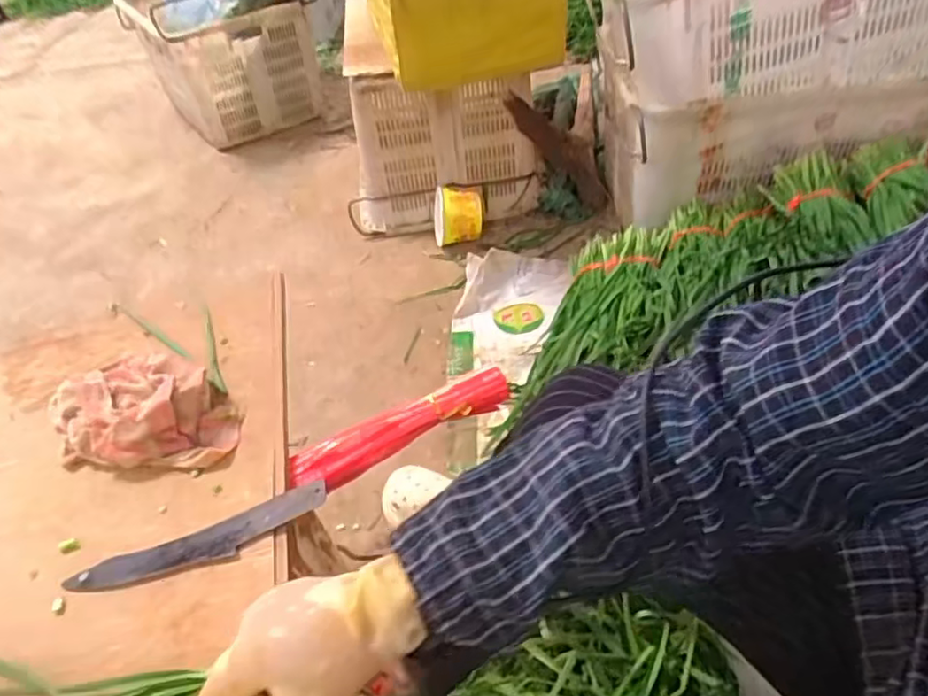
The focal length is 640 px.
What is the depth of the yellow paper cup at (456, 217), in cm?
147.8
